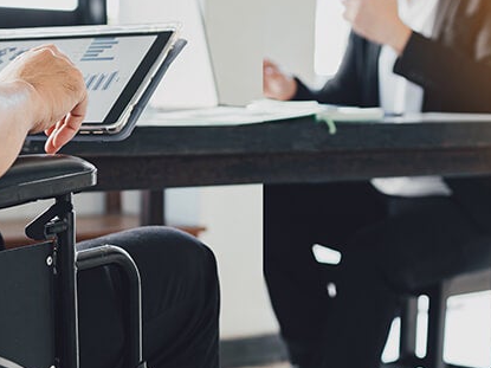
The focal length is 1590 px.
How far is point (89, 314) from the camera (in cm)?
154.7
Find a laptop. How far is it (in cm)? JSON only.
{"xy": [193, 60], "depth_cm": 235.7}
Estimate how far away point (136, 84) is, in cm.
169.8
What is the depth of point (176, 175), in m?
1.98
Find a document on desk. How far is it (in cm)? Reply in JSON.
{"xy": [226, 114], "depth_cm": 215.6}
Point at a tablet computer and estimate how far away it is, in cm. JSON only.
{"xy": [99, 64], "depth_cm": 175.7}
